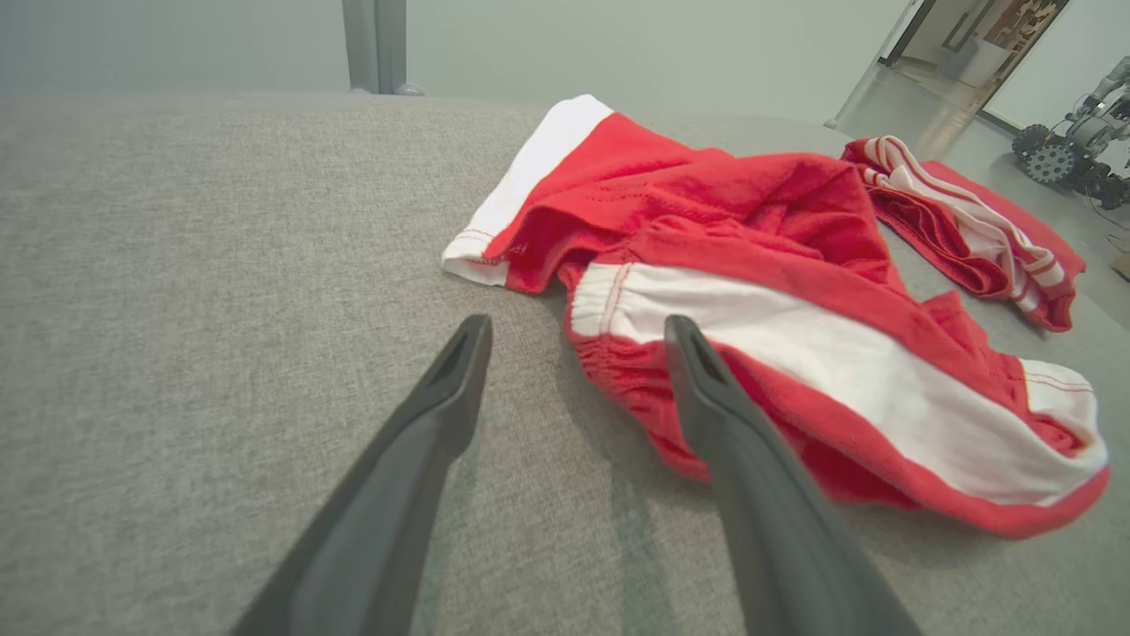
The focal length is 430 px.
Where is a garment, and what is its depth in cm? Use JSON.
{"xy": [939, 425], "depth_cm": 12.2}
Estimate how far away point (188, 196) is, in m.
0.162
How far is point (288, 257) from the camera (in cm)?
15.2
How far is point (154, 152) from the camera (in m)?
0.178
